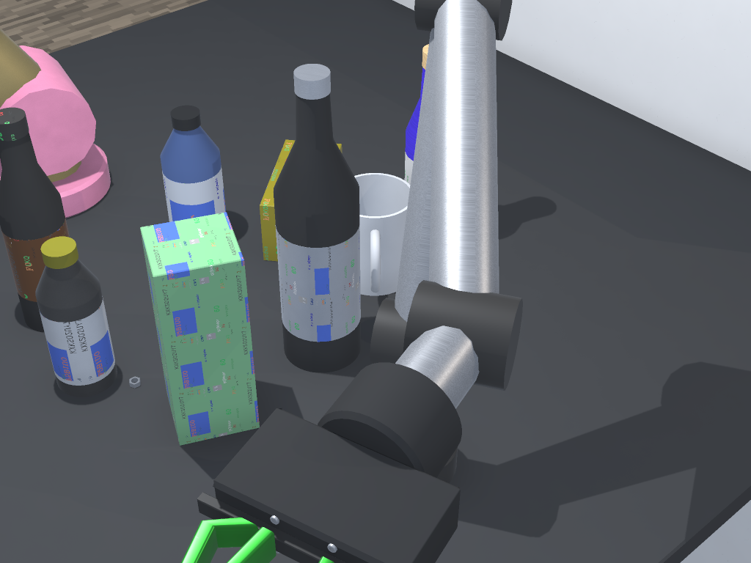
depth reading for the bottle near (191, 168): 1131 millimeters
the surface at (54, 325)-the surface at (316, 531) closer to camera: The surface at (316, 531)
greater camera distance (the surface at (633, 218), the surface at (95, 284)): The surface at (633, 218)
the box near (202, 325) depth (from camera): 911 millimeters
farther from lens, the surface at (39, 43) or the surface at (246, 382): The surface at (39, 43)
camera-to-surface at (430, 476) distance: 573 millimeters
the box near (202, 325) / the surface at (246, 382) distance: 80 millimeters
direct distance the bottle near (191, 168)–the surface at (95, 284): 197 millimeters
